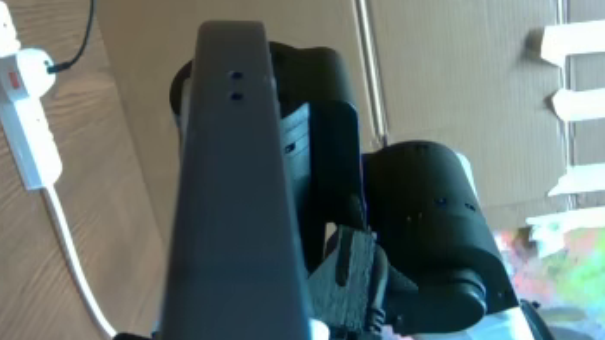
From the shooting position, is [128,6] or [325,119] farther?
[128,6]

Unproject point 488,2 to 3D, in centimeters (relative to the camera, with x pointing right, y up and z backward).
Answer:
(29.4, 27.0, -94.5)

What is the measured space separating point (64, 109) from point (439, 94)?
0.61m

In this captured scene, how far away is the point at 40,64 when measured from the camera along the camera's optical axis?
0.56 m

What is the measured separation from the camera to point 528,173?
105.2 centimetres

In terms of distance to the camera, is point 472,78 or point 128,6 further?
point 472,78

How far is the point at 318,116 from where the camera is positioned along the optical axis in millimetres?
208

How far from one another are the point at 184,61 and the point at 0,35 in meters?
0.42

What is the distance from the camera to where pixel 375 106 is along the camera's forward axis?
1.00 meters

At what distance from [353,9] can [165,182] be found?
0.45 m

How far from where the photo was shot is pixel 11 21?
0.63m

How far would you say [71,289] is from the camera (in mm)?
658

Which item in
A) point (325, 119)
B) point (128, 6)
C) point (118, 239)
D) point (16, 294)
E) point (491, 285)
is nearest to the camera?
point (325, 119)

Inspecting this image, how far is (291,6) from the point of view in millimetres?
932

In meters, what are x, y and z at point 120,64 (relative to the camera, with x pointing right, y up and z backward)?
(-0.322, 0.186, -0.955)

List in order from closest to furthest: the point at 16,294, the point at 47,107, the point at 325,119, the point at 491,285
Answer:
the point at 325,119
the point at 491,285
the point at 16,294
the point at 47,107

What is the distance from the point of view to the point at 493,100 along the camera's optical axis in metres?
1.00

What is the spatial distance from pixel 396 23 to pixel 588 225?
517 millimetres

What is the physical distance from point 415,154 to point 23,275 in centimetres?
45.9

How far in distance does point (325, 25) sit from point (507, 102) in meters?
0.34

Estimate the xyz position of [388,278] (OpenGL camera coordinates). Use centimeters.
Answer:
(3.3, -4.4, -23.3)

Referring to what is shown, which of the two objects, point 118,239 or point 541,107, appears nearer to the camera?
point 118,239

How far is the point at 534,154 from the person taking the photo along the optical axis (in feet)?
3.41
